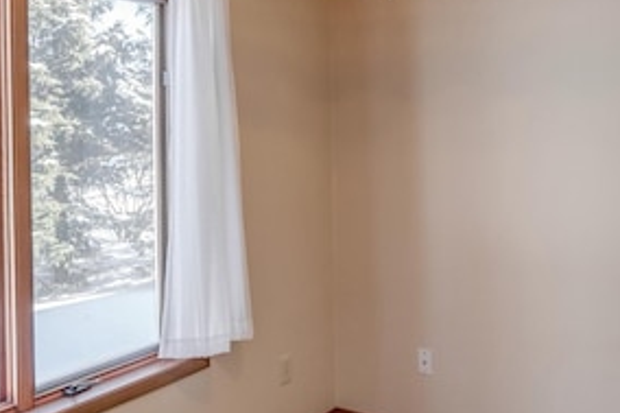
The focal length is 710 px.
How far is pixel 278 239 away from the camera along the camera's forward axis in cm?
339

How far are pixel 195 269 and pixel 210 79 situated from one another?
75 centimetres

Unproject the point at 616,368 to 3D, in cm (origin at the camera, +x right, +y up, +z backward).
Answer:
(128, -67, -302)

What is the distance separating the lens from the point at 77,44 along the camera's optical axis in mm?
2492

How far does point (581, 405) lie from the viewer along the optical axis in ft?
10.2

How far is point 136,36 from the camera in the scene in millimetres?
2725

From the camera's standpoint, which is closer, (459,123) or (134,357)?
(134,357)

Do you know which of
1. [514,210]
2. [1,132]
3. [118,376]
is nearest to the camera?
[1,132]

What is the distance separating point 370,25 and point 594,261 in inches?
61.2

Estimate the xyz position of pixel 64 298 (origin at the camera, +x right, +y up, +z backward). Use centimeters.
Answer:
(-88, -33, -251)

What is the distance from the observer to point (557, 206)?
3105 millimetres

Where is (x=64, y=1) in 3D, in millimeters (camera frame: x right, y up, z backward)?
(-865, 723, -2444)

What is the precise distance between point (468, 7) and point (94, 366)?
88.4 inches

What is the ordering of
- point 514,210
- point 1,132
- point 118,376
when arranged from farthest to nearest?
point 514,210
point 118,376
point 1,132

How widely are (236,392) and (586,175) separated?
5.84 ft

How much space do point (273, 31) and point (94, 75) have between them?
103cm

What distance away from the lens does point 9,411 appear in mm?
2321

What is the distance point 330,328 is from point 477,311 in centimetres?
82

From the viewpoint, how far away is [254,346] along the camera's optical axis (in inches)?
128

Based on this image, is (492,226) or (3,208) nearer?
(3,208)

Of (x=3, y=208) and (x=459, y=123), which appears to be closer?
(x=3, y=208)

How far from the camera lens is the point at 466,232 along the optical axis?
3.37 meters

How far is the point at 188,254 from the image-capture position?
274 cm
